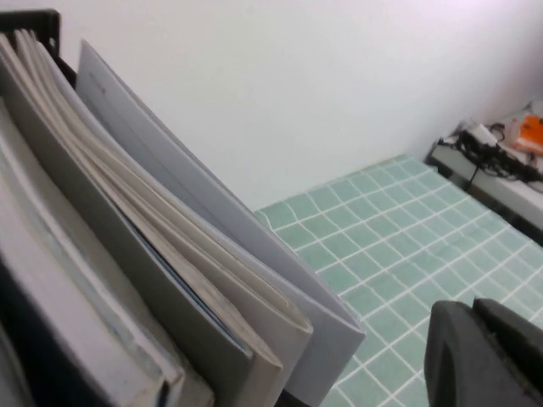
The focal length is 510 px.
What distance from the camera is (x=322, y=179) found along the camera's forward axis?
0.821 metres

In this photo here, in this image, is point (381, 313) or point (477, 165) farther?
point (477, 165)

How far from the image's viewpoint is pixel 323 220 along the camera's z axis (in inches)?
30.61

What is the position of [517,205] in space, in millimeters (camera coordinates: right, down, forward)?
(504, -6, 1077)

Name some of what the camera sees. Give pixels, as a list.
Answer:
- outer brochure (203, 203)

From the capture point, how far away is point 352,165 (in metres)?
0.870

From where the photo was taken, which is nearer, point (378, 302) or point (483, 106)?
point (378, 302)

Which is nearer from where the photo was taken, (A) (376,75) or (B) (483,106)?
(A) (376,75)

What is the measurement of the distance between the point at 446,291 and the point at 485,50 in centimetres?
48.7

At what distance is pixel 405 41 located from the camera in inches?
28.78

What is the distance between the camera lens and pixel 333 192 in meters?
0.846

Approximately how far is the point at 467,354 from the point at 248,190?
59.9 cm

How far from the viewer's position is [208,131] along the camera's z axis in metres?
0.551

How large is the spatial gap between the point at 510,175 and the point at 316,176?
0.531m

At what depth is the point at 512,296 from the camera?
781 millimetres

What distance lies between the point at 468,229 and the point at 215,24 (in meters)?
0.615

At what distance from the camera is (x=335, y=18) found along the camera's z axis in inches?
23.04

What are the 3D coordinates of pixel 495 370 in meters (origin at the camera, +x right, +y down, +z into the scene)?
(0.036, 0.026, 0.084)
